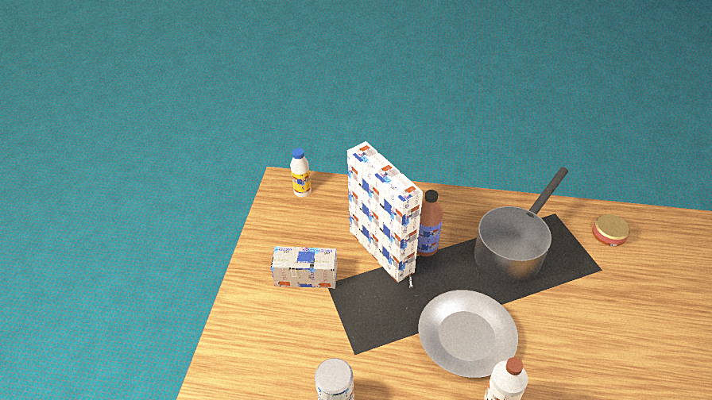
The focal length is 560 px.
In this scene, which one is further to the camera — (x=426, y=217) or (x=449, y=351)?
(x=426, y=217)

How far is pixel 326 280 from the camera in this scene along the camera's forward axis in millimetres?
1326

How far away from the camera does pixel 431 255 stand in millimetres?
1413

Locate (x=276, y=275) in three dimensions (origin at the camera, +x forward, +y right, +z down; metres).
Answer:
(1.323, -0.186, 0.179)

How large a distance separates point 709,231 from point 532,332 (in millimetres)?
593

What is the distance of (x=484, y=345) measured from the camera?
1.24 metres

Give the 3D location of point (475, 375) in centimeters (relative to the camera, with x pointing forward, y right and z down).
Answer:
(117.1, 24.9, 36.5)

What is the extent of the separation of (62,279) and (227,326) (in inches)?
47.58

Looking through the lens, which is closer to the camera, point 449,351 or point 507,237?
point 449,351

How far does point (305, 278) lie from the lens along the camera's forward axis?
132.4cm

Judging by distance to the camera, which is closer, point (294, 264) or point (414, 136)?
point (294, 264)

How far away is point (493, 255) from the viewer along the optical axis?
4.281ft

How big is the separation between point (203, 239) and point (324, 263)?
112.3 cm

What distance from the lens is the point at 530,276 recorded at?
1.34m

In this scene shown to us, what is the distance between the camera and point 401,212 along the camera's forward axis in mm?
1174

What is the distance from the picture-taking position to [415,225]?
123.8cm

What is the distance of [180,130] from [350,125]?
833mm
